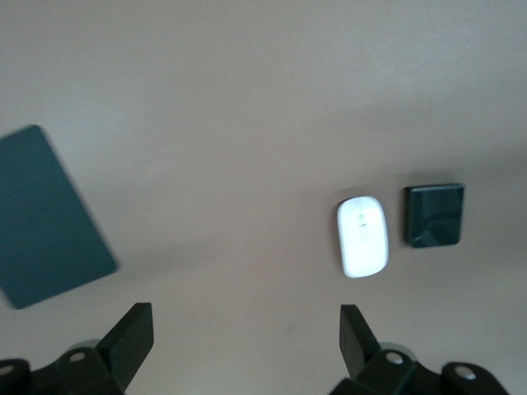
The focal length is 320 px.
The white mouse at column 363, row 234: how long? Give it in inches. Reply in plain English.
The real-world length of the white mouse at column 363, row 234 comes to approximately 4.3 in.
